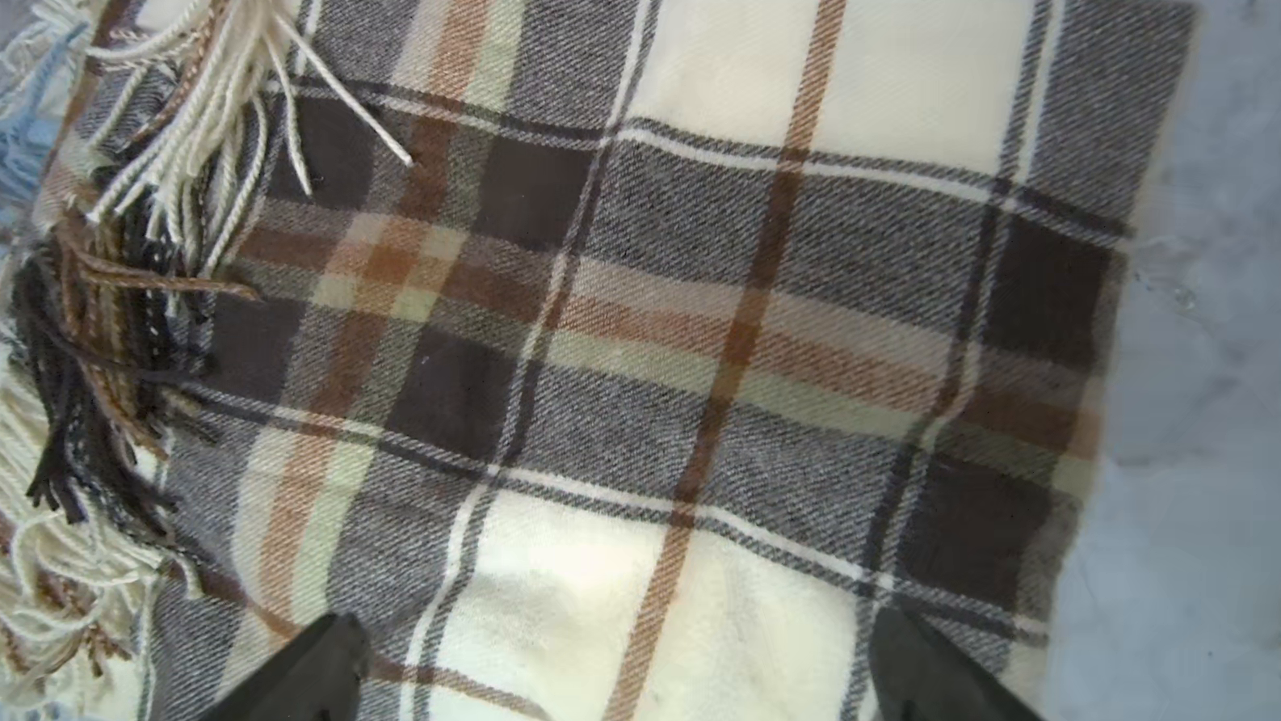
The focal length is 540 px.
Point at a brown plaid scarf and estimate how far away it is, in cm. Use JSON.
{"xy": [651, 381], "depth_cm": 19.9}
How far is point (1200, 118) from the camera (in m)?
0.212
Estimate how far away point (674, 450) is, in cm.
20.2
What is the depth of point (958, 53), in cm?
18.9
